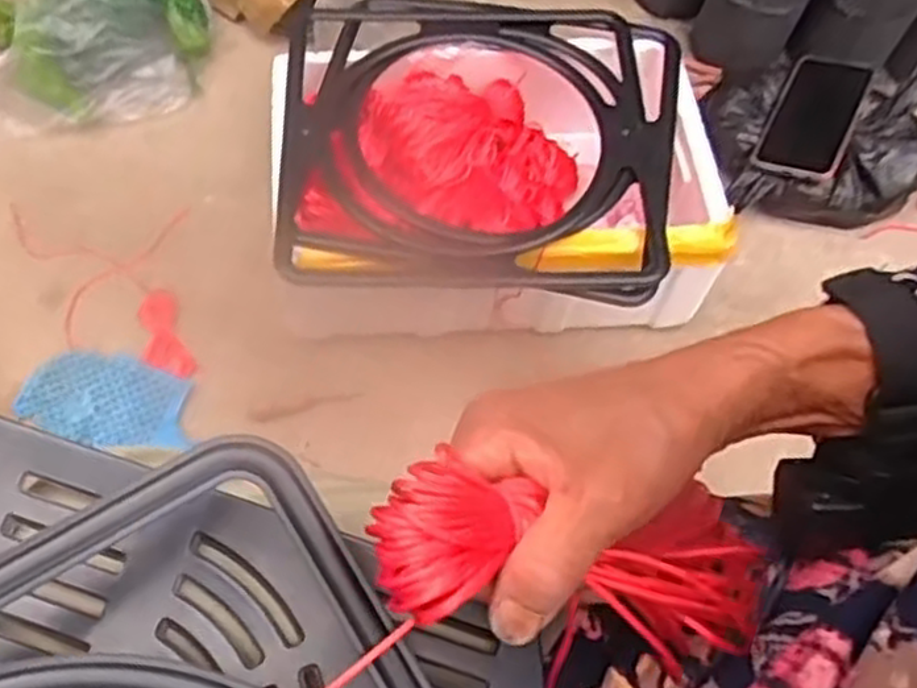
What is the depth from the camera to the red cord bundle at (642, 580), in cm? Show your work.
Edges: (370, 530), (760, 578)
Real size across the line of sight ≈ 14.4 cm
Apparent size = sqrt((760 - 370)^2 + (578 - 530)^2) = 393 px
Focal length ≈ 880 px
Depth = focal length * real size / apparent size = 880 * 14.4 / 393 = 32.2 cm
